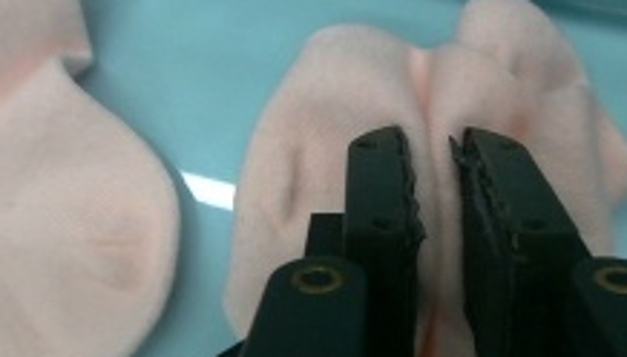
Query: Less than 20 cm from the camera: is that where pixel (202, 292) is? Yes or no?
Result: yes
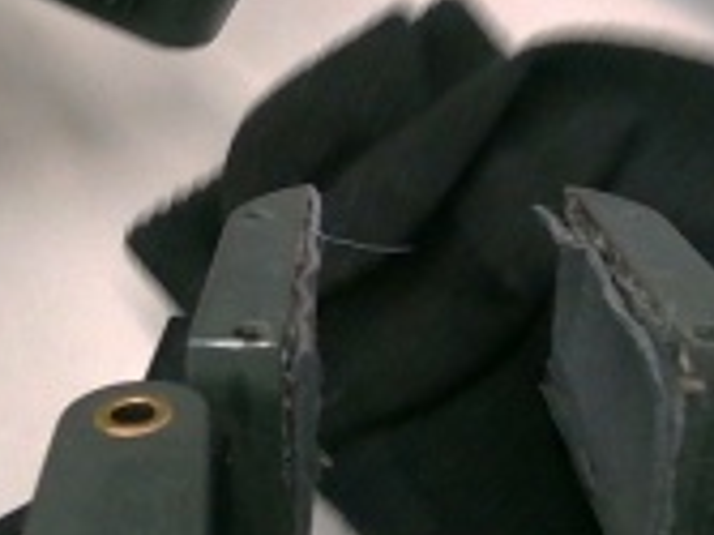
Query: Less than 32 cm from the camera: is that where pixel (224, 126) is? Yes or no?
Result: yes
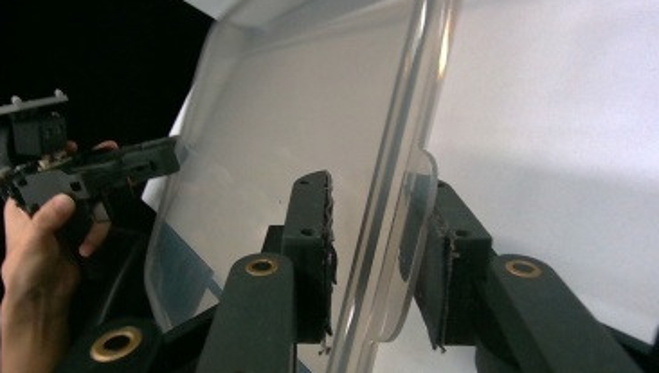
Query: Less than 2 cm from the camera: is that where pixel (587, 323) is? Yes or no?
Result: no
